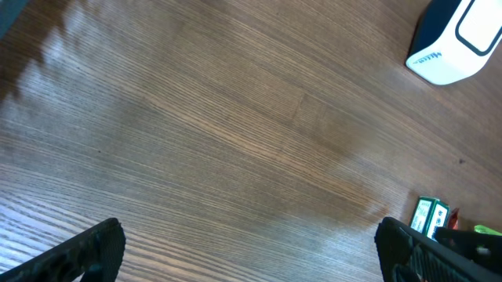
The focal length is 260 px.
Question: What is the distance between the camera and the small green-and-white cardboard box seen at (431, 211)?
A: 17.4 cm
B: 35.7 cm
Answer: B: 35.7 cm

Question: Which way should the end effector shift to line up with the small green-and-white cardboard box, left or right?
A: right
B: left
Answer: A: right

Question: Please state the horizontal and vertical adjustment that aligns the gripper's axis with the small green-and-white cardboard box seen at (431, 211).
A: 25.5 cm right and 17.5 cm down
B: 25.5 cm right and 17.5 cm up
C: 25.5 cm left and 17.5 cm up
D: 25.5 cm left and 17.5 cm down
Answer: A: 25.5 cm right and 17.5 cm down

